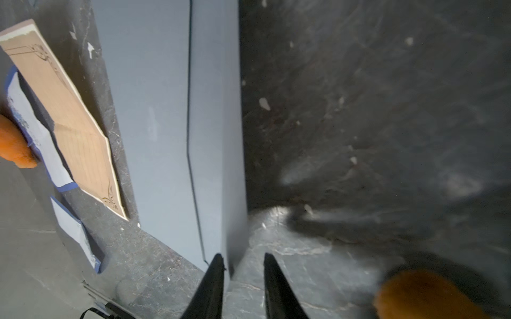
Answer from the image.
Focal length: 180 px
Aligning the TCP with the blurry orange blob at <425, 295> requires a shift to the right.
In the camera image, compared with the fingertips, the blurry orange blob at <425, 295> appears lower.
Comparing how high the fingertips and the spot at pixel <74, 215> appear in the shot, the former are lower.
